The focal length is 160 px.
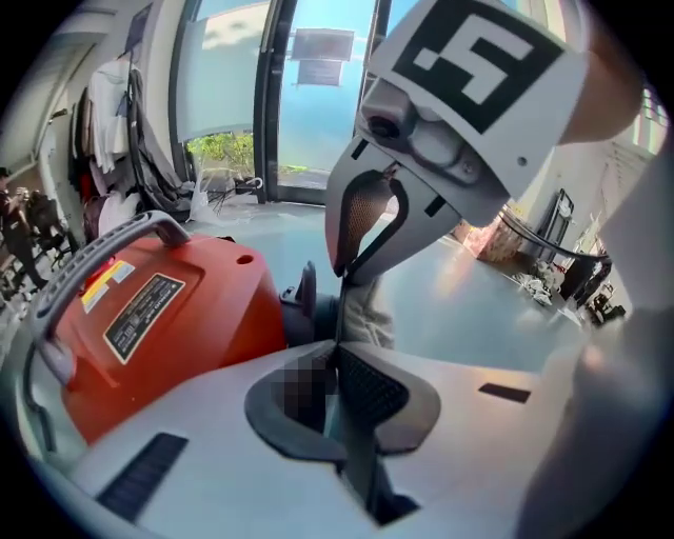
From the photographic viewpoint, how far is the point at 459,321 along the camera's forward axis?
2.043ft

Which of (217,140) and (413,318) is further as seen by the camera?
(217,140)

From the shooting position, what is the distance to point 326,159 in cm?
114.5

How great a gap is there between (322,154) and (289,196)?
463mm

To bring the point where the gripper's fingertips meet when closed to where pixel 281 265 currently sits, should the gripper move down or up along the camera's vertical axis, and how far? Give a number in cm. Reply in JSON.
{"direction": "up", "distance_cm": 6.4}

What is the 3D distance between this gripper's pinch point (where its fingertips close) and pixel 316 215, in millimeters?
1204

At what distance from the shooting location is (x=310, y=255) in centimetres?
82.6

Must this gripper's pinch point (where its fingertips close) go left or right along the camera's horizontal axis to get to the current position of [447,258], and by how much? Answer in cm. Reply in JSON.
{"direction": "right", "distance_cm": 81.6}

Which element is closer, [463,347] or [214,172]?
[463,347]

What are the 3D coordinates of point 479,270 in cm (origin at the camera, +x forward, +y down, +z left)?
(100.4, 1.6, -113.7)

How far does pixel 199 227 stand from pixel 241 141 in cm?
88.1

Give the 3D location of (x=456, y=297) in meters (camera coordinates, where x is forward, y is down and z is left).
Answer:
(0.740, 0.161, -0.661)

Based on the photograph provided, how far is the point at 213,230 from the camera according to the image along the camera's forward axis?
2.873 ft

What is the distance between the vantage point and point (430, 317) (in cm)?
62.5

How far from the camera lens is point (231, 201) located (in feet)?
3.94

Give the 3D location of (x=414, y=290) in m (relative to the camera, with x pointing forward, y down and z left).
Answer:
(0.743, 0.110, -0.393)

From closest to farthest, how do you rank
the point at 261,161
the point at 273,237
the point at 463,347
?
1. the point at 463,347
2. the point at 273,237
3. the point at 261,161

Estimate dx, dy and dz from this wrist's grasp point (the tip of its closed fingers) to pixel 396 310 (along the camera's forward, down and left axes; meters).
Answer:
(0.527, 0.125, -0.250)

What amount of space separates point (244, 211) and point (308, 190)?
55.6 cm

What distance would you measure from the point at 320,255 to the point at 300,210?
0.62 m

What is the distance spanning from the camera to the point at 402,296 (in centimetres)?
69.9

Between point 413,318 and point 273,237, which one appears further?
point 273,237

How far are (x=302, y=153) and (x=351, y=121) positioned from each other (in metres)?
0.45

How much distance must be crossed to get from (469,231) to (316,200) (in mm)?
1447

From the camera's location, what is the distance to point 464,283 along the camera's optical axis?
2.771ft

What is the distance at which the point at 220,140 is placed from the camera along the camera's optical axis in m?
1.01

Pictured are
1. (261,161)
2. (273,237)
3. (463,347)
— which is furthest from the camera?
(261,161)
